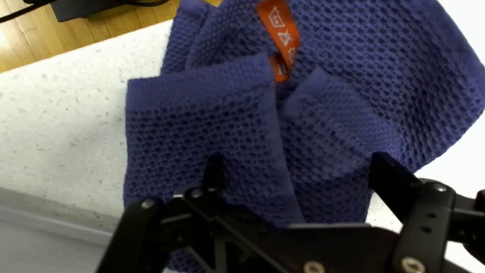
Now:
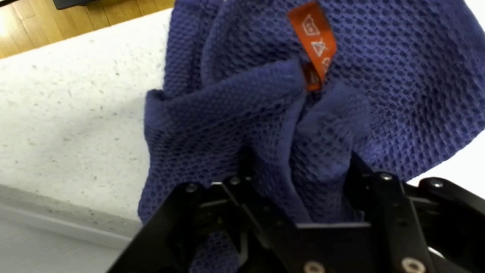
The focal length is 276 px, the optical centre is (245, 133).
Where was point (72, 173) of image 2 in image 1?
[79, 177]
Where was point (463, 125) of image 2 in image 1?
[452, 123]
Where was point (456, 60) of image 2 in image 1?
[441, 63]
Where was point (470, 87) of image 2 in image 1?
[455, 86]
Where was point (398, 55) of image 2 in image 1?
[386, 60]
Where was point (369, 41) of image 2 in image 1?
[359, 46]
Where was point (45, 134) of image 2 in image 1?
[53, 140]
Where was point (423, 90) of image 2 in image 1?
[412, 91]
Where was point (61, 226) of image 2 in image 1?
[68, 228]
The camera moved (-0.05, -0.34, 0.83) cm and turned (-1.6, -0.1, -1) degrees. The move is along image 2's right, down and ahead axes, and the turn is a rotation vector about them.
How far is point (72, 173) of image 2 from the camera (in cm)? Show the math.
Match in image 1: (79, 177)
Lens distortion: small
Without the rotation = (79, 177) rotated by (1.6, 0.1, 1) degrees = (80, 166)
Shift in x = 80 − 72 = 8 px, too small to triangulate
Estimated depth ≈ 18.1 cm
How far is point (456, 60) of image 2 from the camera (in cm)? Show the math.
Match in image 1: (441, 63)
Lens distortion: small
Without the rotation = (441, 63) rotated by (1.6, 0.1, 1) degrees = (444, 58)
Shift in x = 444 − 456 = -12 px
Pixels from centre = 444 − 245 = 199 px
Depth = (focal length × move right − pixels from centre × move ahead) / shift = (276 × (-0.05) − 199 × 0.83) / (-12) = (-13.8 − 165.17) / (-12) = -178.97 / (-12) = 14.9 cm
